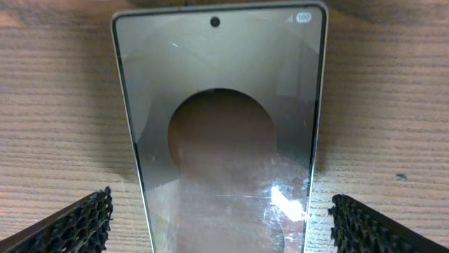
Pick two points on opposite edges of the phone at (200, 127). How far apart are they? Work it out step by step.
Real size ~ 8.4 cm
Endpoints: (129, 129), (317, 126)
Size in pixels = sqrt((317 - 129)**2 + (129 - 126)**2) = 188 px
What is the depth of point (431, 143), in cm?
10.2
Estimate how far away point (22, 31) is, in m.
0.093
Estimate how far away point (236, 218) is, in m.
0.115
